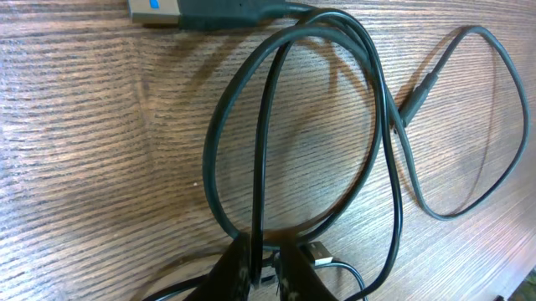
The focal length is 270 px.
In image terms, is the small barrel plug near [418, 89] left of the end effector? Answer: no
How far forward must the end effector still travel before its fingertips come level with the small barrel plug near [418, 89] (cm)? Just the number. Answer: 9.6
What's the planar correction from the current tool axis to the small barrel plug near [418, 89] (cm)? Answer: right 9.3 / up 3.4
